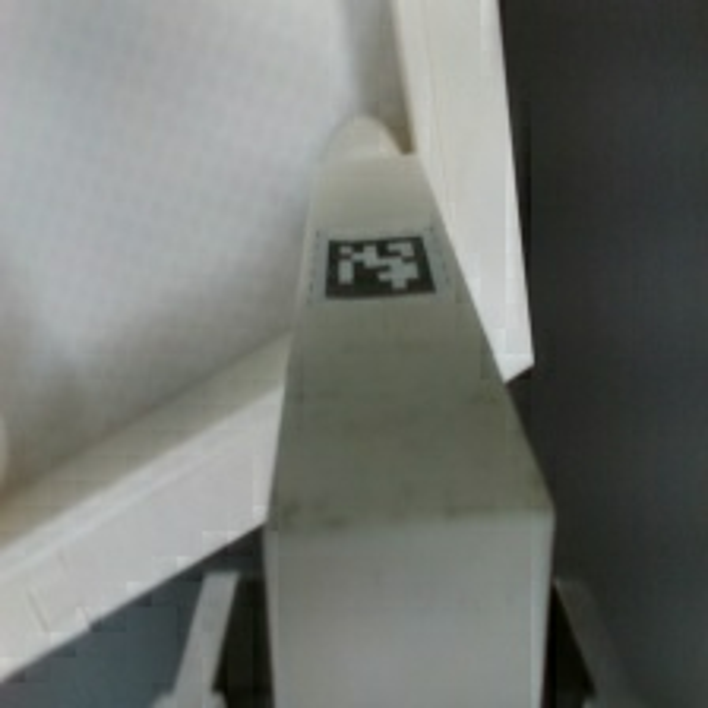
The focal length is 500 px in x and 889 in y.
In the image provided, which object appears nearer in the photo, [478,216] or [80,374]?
[478,216]

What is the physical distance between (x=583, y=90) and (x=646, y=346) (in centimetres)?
7.0

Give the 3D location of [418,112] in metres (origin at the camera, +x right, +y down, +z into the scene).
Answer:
(0.018, -0.040, 0.150)

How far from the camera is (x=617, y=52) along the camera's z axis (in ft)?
0.58

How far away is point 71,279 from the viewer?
7.15 inches

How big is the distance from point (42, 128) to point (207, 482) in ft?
0.28

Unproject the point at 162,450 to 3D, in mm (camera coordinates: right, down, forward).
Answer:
(-69, 20, 175)

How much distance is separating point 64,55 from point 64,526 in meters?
0.09

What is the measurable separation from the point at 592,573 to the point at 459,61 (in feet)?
0.52

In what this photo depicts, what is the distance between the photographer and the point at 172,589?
22.0 cm

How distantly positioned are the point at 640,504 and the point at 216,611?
8.05 inches

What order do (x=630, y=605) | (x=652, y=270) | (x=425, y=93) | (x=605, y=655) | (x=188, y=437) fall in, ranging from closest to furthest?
(x=605, y=655), (x=425, y=93), (x=188, y=437), (x=652, y=270), (x=630, y=605)

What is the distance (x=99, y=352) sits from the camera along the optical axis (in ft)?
0.62

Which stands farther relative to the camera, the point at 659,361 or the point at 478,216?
the point at 659,361

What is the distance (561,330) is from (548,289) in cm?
1.2

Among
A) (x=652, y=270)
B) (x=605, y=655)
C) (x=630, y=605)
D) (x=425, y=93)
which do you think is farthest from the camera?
(x=630, y=605)

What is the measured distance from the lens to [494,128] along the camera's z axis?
0.15 meters

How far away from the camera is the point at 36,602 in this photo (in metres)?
0.18

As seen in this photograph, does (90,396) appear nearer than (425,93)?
No

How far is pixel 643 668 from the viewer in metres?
0.25

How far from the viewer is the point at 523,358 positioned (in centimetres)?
17.2

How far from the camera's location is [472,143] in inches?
6.01

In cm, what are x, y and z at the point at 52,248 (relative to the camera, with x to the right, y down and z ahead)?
(-10.9, -2.0, 17.9)
